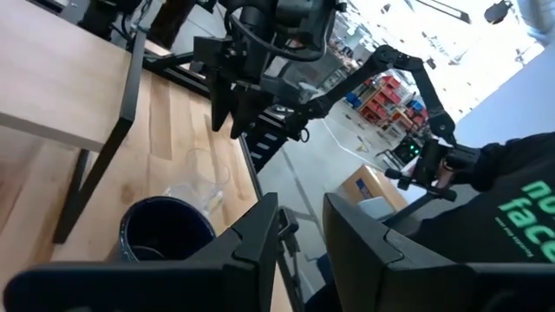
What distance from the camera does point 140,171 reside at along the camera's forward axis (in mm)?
435

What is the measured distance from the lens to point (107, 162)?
0.241 m

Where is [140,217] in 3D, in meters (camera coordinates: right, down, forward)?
(-0.144, 0.061, 0.288)

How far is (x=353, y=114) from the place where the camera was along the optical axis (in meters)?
5.690

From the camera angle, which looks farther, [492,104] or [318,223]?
[492,104]

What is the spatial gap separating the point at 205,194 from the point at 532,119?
285.5 centimetres

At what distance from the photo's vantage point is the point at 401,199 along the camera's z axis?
10.115 ft

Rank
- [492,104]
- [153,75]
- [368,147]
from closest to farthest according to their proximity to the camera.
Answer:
1. [153,75]
2. [492,104]
3. [368,147]

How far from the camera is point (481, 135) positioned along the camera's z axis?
253.2 cm

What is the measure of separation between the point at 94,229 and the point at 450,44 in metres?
4.800

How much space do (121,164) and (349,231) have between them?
1.413 ft

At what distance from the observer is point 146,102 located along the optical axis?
22.58 inches

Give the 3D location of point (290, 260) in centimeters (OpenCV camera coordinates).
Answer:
(1.9, 18.5, 50.9)

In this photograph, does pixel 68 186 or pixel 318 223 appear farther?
pixel 318 223

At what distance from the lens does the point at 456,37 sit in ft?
12.786

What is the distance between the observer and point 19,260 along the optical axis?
0.261m

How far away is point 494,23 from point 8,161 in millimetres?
4939

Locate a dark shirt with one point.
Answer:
[503, 217]
